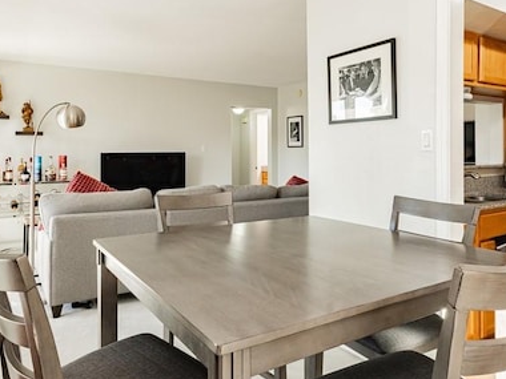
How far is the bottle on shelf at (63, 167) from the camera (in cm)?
559.0
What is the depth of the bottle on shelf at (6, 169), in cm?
534.6
